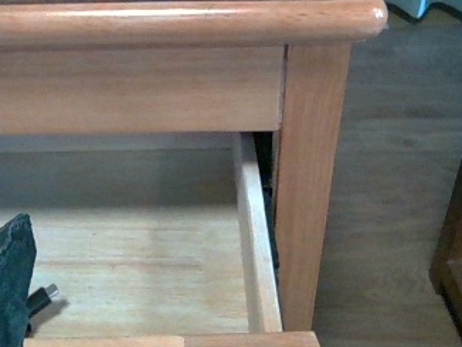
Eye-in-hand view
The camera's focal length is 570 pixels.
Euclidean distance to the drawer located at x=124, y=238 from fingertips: 13.6 in
